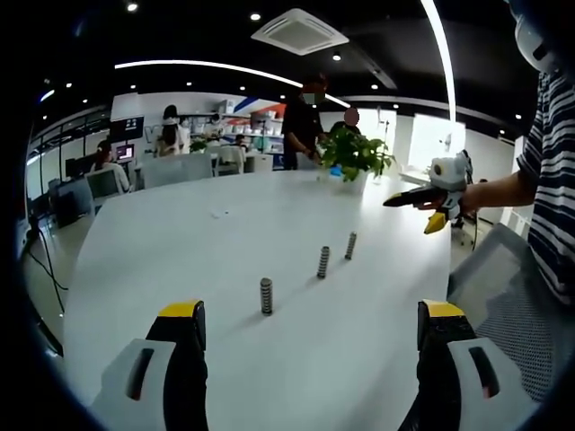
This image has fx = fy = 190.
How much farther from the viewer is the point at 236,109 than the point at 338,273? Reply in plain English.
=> The gap is 3815 millimetres.
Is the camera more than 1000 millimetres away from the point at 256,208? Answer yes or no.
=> no
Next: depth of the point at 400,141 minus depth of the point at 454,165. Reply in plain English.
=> 3454 millimetres farther.
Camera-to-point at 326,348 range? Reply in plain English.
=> Depth: 186 millimetres.
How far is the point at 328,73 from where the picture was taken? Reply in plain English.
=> Around 3164 millimetres.
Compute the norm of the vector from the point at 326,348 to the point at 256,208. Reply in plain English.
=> They're about 490 millimetres apart.
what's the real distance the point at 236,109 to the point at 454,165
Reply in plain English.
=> Roughly 5211 millimetres.
